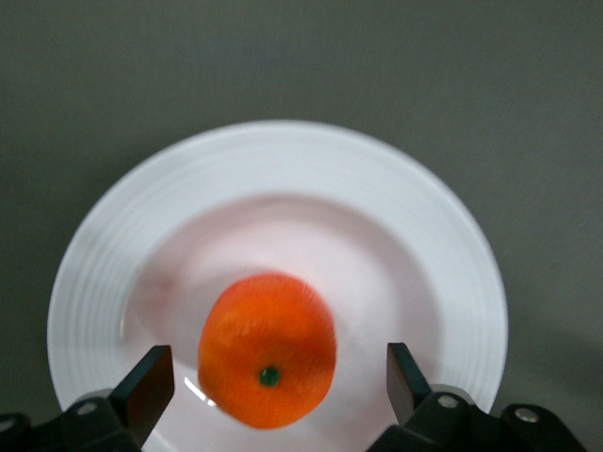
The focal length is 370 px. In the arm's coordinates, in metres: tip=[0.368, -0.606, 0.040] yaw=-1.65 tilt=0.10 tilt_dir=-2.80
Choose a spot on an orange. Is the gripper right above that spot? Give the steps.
Orange: pixel (269, 350)
Going straight down, the gripper lands at: (281, 367)
Gap right in the picture ≈ -0.004 m
Gap up in the picture ≈ 0.014 m
Picture right, in the arm's axes = (cos(yaw), sin(yaw)) = (cos(-1.65), sin(-1.65)) = (-0.079, -0.997)
Picture up, in the arm's axes = (-sin(yaw), cos(yaw)) = (0.997, -0.079)
Move = gap right × picture right + gap up × picture up = -0.004 × (-0.079, -0.997) + 0.014 × (0.997, -0.079) = (0.014, 0.003) m
Goal = tip + move = (0.368, -0.606) + (0.014, 0.003) = (0.382, -0.603) m
Distance to move = √(0.014² + 0.003²) = 0.014 m
Lined up (within 0.02 m)? 0.014 < 0.02, so yes
